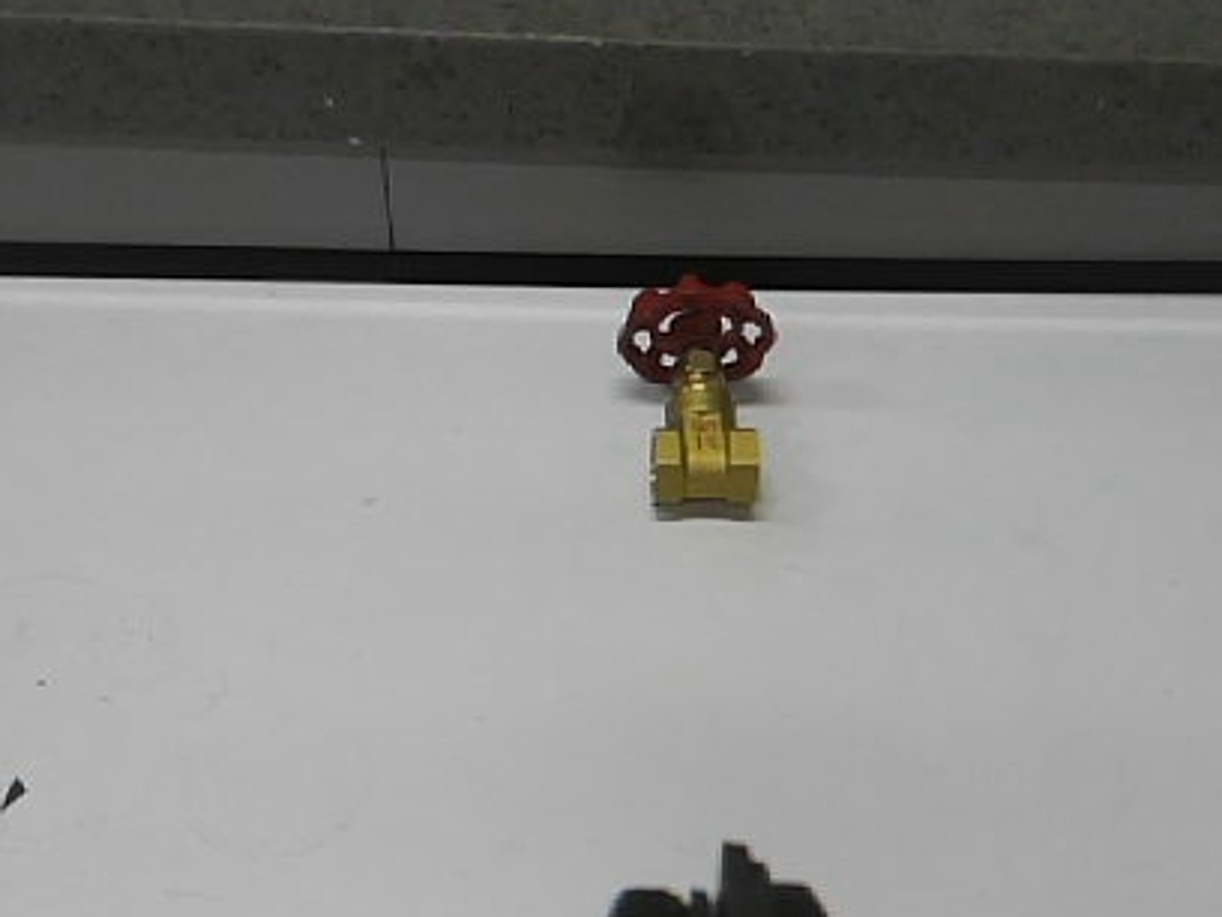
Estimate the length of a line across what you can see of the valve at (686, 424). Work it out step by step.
Actual span: about 7.5 cm
Opposite edges: (677, 511), (702, 282)
Span in pixels = sqrt((702 - 677)^2 + (511 - 282)^2) = 230 px
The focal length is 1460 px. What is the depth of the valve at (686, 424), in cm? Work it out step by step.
Distance = focal length * actual span / span in pixels = 1460 * 7.5 / 230 = 47.6 cm
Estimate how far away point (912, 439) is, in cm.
50.5
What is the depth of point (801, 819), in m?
0.397
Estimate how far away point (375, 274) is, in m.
0.550
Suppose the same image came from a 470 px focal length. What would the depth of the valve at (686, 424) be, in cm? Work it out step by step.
Distance = focal length * actual span / span in pixels = 470 * 7.5 / 230 = 15.3 cm
